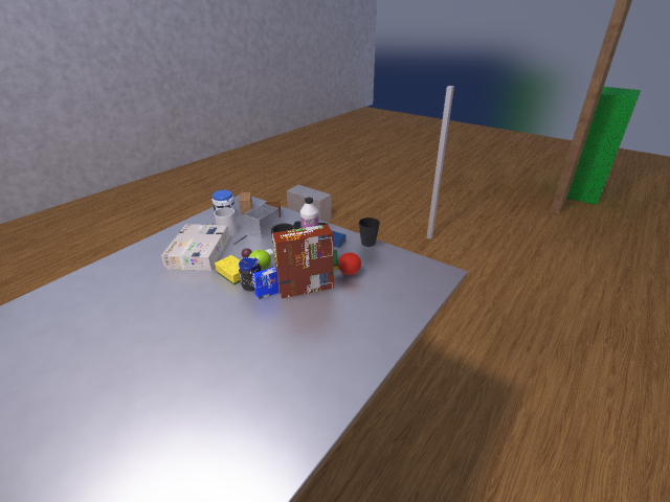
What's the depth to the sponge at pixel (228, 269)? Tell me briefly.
The sponge at pixel (228, 269) sits about 1.36 metres away.
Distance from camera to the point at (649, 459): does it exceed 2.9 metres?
No
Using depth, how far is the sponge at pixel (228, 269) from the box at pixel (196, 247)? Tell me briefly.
approx 0.18 metres
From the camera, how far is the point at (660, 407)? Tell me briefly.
About 1.76 metres.
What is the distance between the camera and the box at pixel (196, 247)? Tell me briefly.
Approximately 1.45 metres.
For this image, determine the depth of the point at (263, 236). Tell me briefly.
1.60 metres, roughly.
